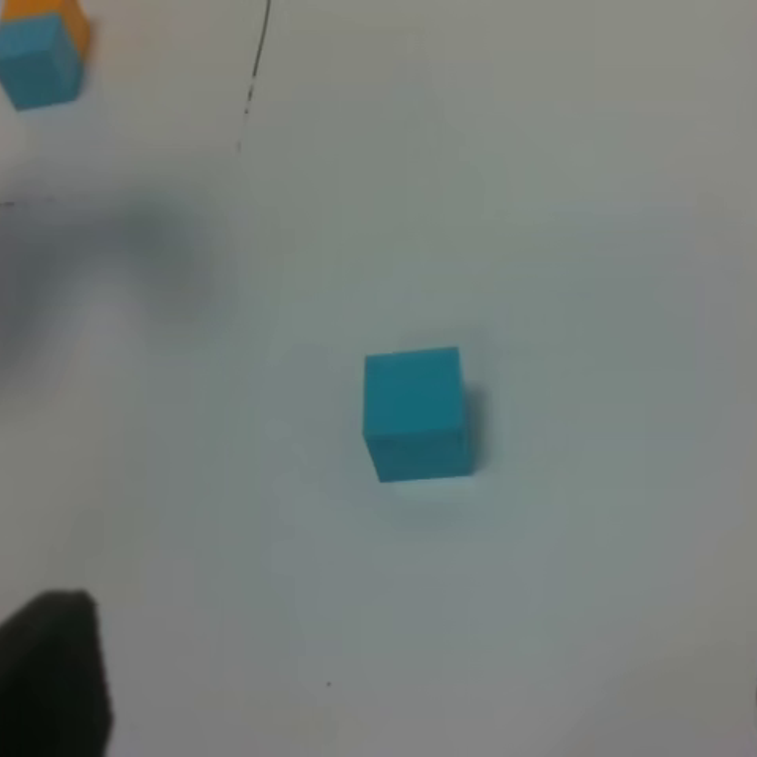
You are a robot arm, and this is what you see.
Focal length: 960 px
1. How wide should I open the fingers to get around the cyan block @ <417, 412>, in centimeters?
About 4.2 cm across.
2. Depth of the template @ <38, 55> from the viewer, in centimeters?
It's 58.9 cm away.
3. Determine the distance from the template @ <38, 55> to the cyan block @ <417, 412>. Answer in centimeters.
Roughly 36.8 cm.
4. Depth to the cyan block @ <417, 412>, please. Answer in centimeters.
38.7 cm or so.
